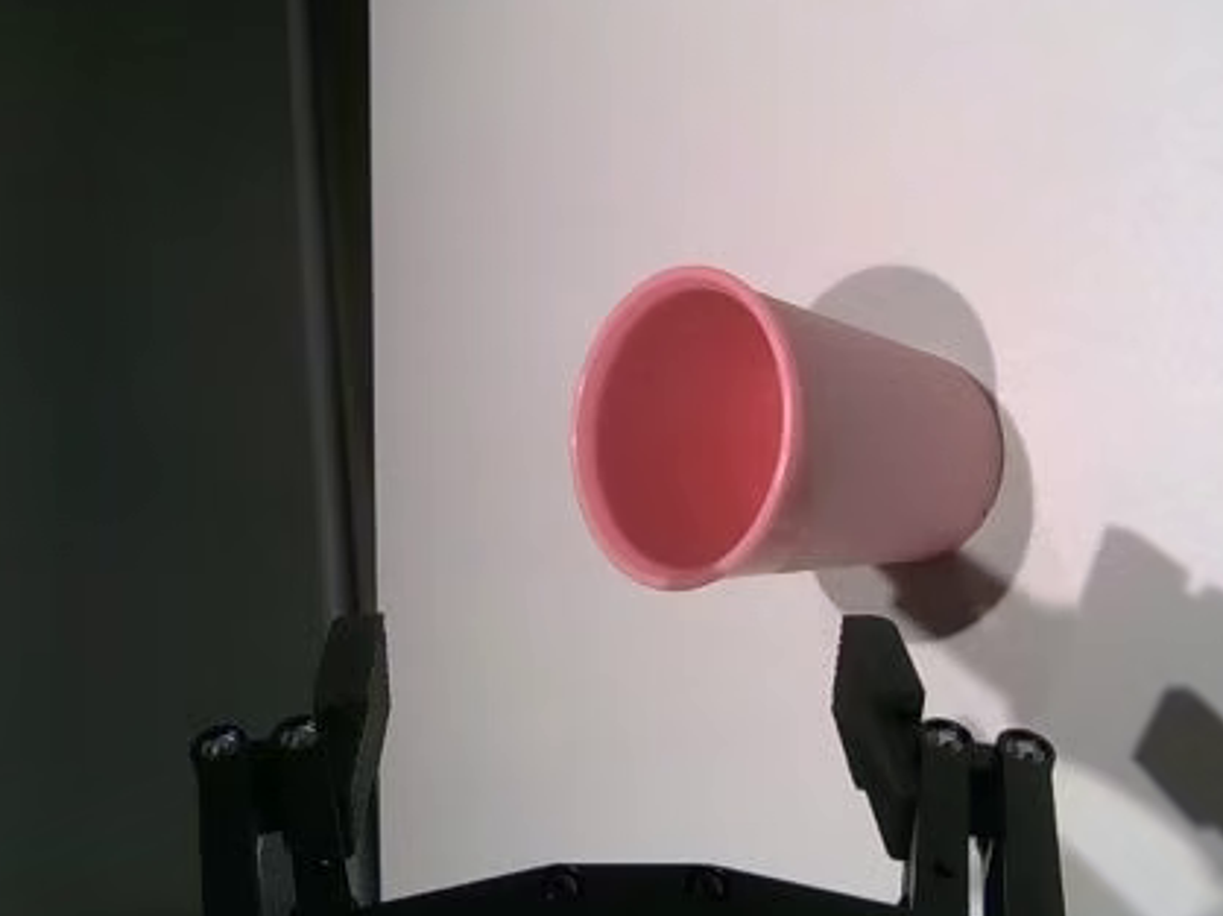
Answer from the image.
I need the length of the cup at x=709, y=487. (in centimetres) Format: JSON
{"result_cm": 9.7}
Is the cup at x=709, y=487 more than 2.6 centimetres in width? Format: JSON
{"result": true}
